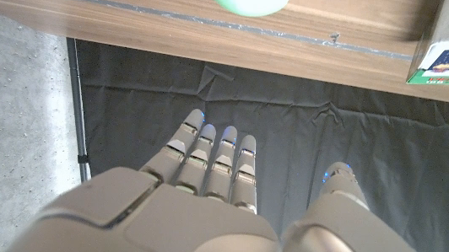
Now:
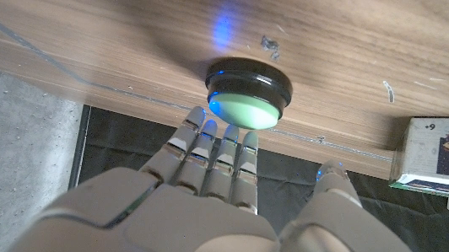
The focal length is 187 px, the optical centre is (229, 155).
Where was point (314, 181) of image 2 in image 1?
[321, 102]
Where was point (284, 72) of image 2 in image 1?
out of view
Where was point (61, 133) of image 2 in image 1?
[52, 75]
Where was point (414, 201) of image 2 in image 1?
[425, 112]
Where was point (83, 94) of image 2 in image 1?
[62, 19]
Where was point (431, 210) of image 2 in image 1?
[441, 120]
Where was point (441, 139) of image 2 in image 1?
out of view
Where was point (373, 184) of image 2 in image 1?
[385, 100]
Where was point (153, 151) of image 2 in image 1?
[152, 86]
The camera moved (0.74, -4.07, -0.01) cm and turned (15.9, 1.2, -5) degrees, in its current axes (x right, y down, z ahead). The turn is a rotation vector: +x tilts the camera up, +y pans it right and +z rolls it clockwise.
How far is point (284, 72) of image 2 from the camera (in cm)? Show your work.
In image 1: out of view, so can't triangulate
Depth ≈ 15.6 cm
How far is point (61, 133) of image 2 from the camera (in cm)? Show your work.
In image 1: (52, 75)
Lens distortion: small, but non-square pixels can throw off triangulation
Depth ≈ 55.7 cm
